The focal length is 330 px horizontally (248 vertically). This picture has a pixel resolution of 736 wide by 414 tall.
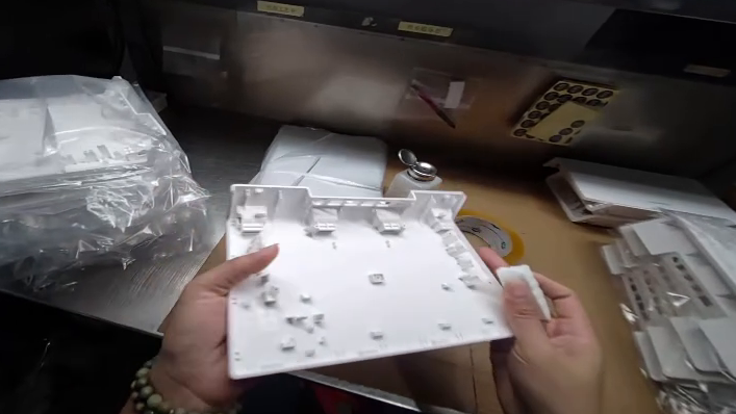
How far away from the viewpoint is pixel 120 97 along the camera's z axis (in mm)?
318

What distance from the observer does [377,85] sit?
24.88 inches

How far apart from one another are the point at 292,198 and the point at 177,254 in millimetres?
239

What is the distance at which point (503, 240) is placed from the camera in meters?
0.513

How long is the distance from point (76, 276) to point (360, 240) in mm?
336

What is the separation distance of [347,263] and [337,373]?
18.5 cm

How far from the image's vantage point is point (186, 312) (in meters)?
0.195

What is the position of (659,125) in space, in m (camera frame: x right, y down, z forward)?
(0.482, -0.188, 0.620)

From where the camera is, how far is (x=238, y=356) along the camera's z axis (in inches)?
7.71

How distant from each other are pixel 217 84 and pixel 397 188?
526 mm

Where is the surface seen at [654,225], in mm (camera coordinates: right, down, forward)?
(369, 25, 512)

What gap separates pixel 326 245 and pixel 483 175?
531 mm

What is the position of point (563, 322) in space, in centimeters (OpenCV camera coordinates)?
(14.1, 11.0, 29.3)

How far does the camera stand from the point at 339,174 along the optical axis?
1.829ft

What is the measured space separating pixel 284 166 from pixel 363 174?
139 mm

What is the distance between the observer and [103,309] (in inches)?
13.79

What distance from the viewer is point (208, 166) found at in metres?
0.550

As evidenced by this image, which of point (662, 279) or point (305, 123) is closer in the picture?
point (662, 279)

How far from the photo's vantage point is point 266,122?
2.268 feet

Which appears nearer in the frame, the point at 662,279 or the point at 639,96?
the point at 662,279
